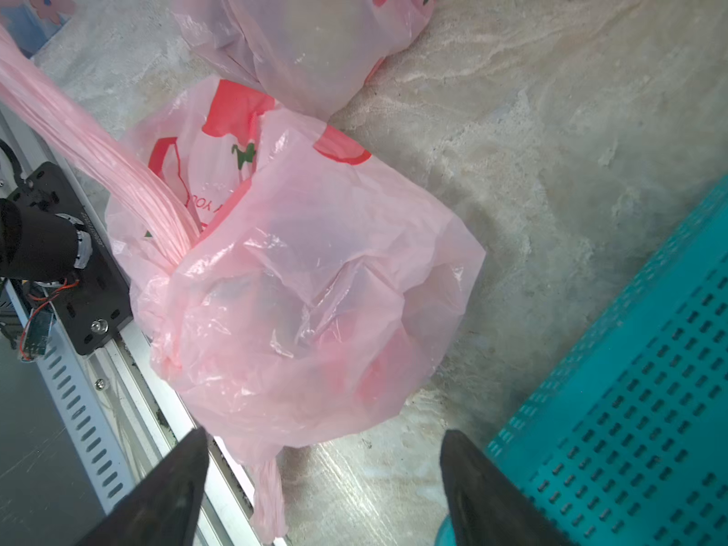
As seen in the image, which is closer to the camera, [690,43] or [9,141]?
[690,43]

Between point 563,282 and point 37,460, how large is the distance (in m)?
0.491

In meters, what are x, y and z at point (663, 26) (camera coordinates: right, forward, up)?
(0.246, 0.282, 0.190)

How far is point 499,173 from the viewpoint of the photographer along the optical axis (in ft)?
0.894

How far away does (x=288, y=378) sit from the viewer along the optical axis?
13.5 centimetres

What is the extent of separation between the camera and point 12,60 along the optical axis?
0.126 metres

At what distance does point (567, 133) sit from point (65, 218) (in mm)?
466

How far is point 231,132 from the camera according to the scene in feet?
0.517

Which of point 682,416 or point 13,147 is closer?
point 682,416

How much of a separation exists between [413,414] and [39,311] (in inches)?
14.24

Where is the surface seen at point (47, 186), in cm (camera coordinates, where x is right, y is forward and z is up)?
(-33.9, 29.3, 8.6)

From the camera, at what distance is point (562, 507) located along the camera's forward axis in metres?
0.201

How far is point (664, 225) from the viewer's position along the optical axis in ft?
0.848

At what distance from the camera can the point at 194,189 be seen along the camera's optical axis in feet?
0.526

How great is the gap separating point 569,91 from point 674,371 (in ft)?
0.696

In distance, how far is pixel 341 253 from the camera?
5.55 inches

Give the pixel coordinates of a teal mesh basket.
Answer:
(670, 379)

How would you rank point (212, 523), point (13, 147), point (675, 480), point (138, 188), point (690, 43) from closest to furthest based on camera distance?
point (138, 188)
point (675, 480)
point (212, 523)
point (690, 43)
point (13, 147)
